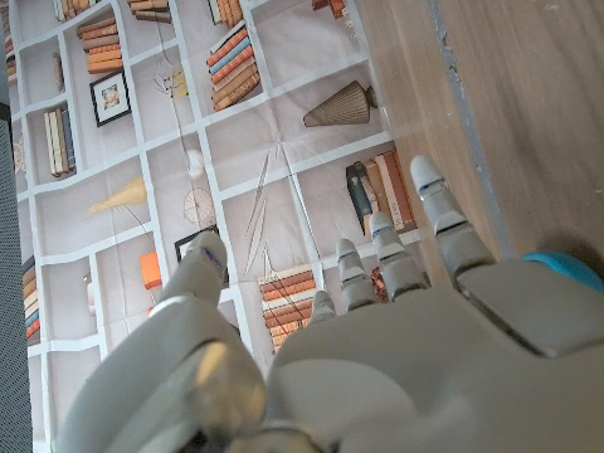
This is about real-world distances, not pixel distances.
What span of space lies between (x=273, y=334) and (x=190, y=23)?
61.6 centimetres

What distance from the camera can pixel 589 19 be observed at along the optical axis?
0.117 m

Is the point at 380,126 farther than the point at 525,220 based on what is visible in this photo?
Yes

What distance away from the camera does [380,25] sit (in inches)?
16.13

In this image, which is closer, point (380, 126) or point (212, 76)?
point (380, 126)

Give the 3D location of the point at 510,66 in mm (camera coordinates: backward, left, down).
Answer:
(-168, -123, -87)

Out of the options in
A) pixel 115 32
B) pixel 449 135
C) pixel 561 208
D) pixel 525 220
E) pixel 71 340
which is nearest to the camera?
pixel 561 208

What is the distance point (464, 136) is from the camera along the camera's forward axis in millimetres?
242

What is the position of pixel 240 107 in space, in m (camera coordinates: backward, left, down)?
(-0.556, 0.120, -0.214)

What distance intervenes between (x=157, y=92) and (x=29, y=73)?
0.387 meters

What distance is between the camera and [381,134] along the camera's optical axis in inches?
19.50

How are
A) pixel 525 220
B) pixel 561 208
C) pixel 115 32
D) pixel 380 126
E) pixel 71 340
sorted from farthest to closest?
pixel 115 32, pixel 71 340, pixel 380 126, pixel 525 220, pixel 561 208

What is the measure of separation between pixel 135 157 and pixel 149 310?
29.2 centimetres

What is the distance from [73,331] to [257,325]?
0.396 m

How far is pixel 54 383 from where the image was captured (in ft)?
1.840

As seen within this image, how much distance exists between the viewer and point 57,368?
0.565 metres

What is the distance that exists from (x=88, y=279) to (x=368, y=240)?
569 mm

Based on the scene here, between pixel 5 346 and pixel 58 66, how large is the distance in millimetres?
1106

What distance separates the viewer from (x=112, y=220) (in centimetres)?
58.5

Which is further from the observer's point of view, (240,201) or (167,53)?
(167,53)

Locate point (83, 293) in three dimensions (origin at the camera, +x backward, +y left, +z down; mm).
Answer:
(-576, 451, 129)

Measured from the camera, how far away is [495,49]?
7.02 inches

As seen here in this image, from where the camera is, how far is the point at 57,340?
574mm
